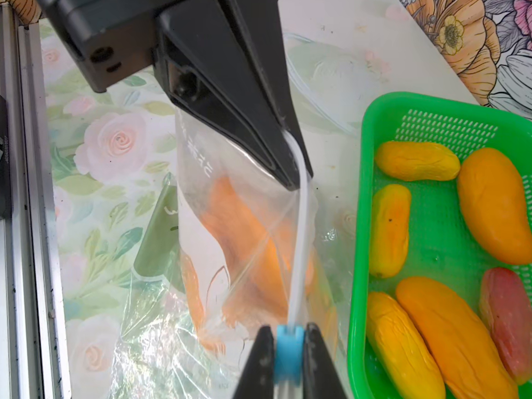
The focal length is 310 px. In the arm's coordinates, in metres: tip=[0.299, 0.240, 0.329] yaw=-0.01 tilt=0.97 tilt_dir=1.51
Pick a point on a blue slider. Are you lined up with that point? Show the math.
Blue slider: at (289, 354)
Spot straight below the gripper: (288, 337)
Error right in the image ≈ 0.000 m
Error up in the image ≈ -0.004 m
Image right, in the arm's axes = (cos(yaw), sin(yaw)) = (cos(-0.01), sin(-0.01)) = (1.000, -0.010)
Image up, in the arm's axes = (-sin(yaw), cos(yaw)) = (0.010, 1.000)
Move = error right × image right + error up × image up = 0.000 × (1.000, -0.010) + (-0.004) × (0.010, 1.000) = (0.000, -0.004) m
Goal = tip + move = (0.299, 0.240) + (0.000, -0.004) = (0.299, 0.236) m
Distance to move = √(0.000² + (-0.004)²) = 0.004 m
Lined up (within 0.02 m)? 0.004 < 0.02, so yes
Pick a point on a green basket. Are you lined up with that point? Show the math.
Green basket: at (451, 104)
Spot straight below the gripper: (288, 337)
Error right in the image ≈ 0.244 m
Error up in the image ≈ 0.274 m
Image right, in the arm's axes = (cos(yaw), sin(yaw)) = (cos(-0.01), sin(-0.01)) = (1.000, -0.010)
Image up, in the arm's axes = (-sin(yaw), cos(yaw)) = (0.010, 1.000)
Move = error right × image right + error up × image up = 0.244 × (1.000, -0.010) + 0.274 × (0.010, 1.000) = (0.247, 0.272) m
Goal = tip + move = (0.299, 0.240) + (0.247, 0.272) = (0.546, 0.512) m
Distance to move = √(0.247² + 0.272²) = 0.367 m
Lined up (within 0.02 m)? 0.367 ≥ 0.02, so no
